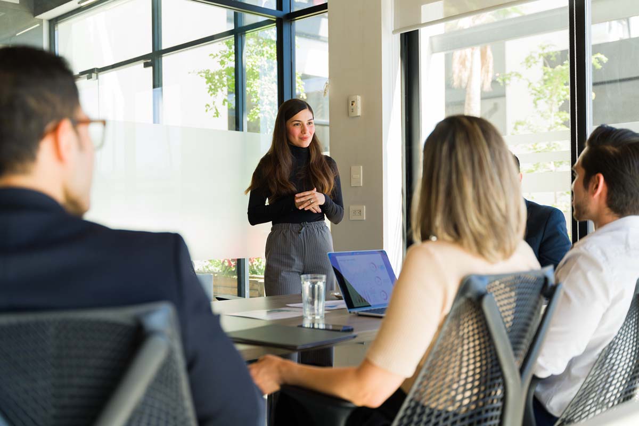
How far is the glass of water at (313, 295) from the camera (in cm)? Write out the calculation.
Opposite edges: (313, 274), (313, 323)
Actual size across the line of sight ≈ 15.3 cm
Size in the image = 323 - 274 = 49 px
Focal length ≈ 670 px
Depth = focal length * actual size / size in the image = 670 * 15.3 / 49 = 209.2 cm
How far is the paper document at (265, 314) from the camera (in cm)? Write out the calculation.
Opposite edges: (228, 315), (300, 308)
Actual size across the line of sight ≈ 23.7 cm
Size in the image = sqrt((300 - 228)^2 + (315 - 308)^2) = 72 px
Depth = focal length * actual size / size in the image = 670 * 23.7 / 72 = 220.5 cm
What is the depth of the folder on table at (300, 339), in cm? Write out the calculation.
Opposite edges: (230, 332), (349, 340)
Actual size across the line of sight ≈ 30.2 cm
Size in the image = sqrt((349 - 230)^2 + (340 - 332)^2) = 119 px
Depth = focal length * actual size / size in the image = 670 * 30.2 / 119 = 170.0 cm
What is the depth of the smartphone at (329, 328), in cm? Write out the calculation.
Opposite edges: (298, 325), (353, 330)
Actual size across the line of sight ≈ 15.7 cm
Size in the image = sqrt((353 - 298)^2 + (330 - 325)^2) = 55 px
Depth = focal length * actual size / size in the image = 670 * 15.7 / 55 = 191.3 cm
